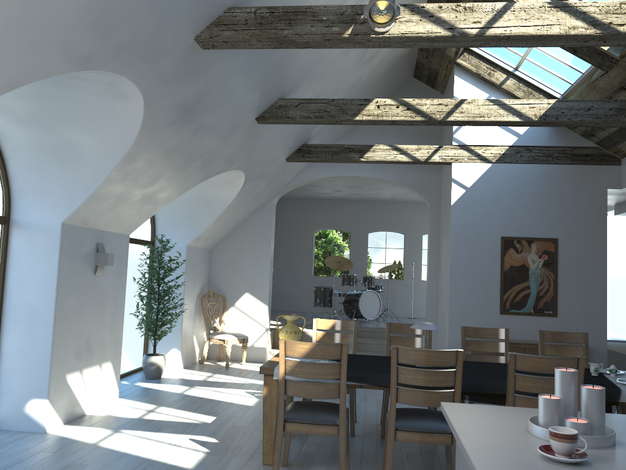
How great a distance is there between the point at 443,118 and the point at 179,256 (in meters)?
4.33

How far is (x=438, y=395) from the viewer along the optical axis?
3517mm

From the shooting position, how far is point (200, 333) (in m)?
8.72

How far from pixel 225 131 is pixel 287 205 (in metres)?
8.73

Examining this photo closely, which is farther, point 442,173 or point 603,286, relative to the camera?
point 442,173

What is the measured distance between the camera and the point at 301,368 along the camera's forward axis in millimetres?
3610

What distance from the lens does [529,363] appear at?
135 inches

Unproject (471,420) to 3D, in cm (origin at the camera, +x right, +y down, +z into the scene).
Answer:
(65, 76, 222)

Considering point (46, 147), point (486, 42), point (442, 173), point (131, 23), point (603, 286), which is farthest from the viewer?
point (442, 173)

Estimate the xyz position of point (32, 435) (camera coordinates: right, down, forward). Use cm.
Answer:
(-237, 169, 457)

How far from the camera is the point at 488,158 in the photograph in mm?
7472

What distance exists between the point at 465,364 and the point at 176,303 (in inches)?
169

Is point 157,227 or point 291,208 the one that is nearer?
point 157,227

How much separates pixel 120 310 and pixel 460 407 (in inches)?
176

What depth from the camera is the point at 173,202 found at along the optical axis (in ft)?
25.7

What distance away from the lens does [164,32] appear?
361cm

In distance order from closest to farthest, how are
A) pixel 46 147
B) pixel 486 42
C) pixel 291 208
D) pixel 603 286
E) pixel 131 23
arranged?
pixel 131 23 < pixel 486 42 < pixel 46 147 < pixel 603 286 < pixel 291 208

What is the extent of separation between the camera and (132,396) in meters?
6.13

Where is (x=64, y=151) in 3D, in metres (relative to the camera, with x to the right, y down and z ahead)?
(-2.12, -0.71, 4.63)

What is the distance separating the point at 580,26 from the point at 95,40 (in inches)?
122

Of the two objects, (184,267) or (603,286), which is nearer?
(603,286)

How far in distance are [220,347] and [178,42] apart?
5.93 meters

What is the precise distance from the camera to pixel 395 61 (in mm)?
7594
